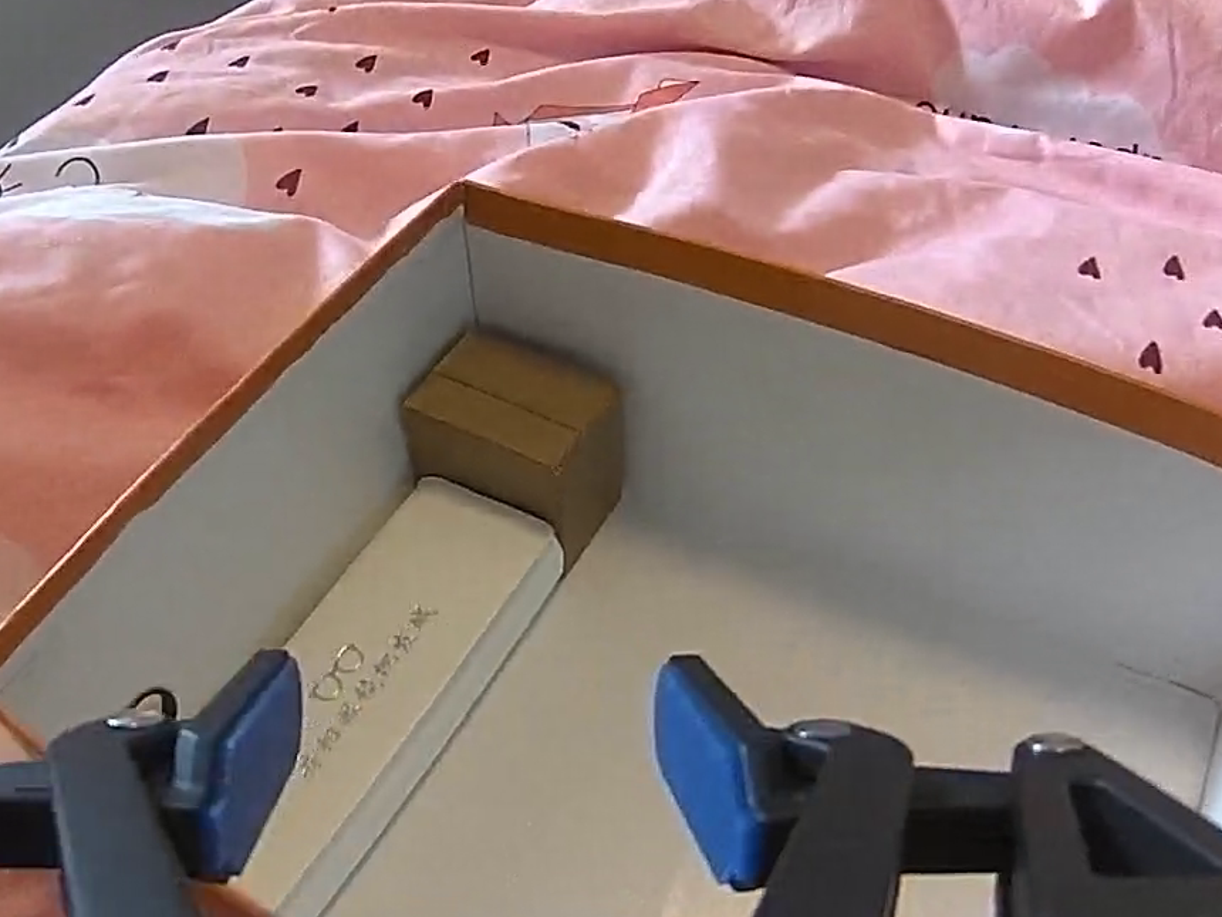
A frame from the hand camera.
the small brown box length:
7.8 cm.
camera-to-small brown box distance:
33.9 cm.
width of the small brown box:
5.2 cm.
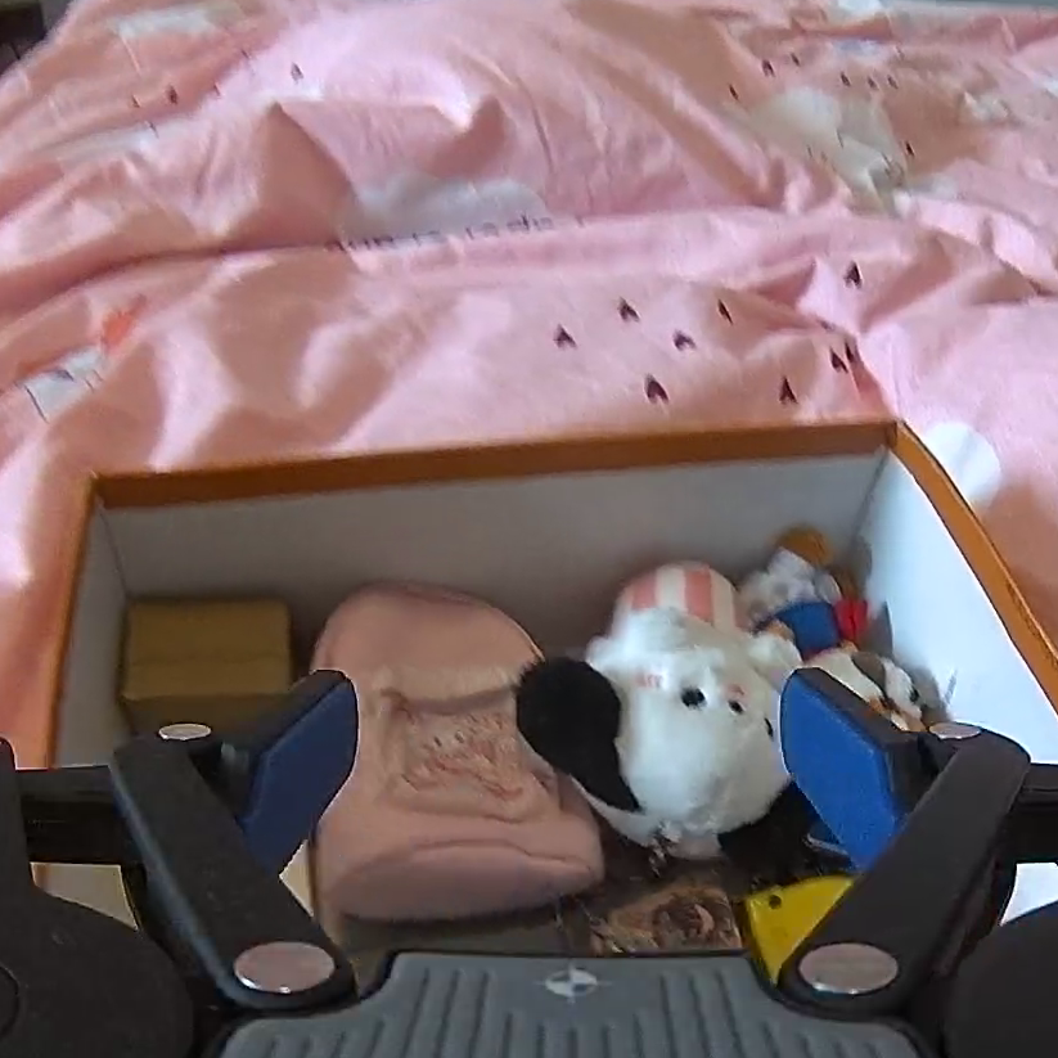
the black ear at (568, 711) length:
4.2 cm.
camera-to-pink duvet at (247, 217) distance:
58.8 cm.
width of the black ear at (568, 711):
2.8 cm.
